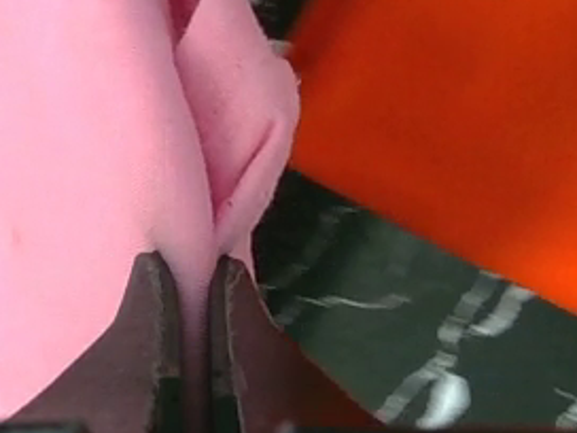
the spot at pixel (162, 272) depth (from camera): 5 inches.
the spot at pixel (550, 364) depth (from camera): 11 inches.
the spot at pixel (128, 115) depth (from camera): 6 inches.
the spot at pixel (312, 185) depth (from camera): 10 inches.
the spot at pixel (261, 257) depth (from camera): 11 inches.
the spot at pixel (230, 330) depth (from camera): 4 inches.
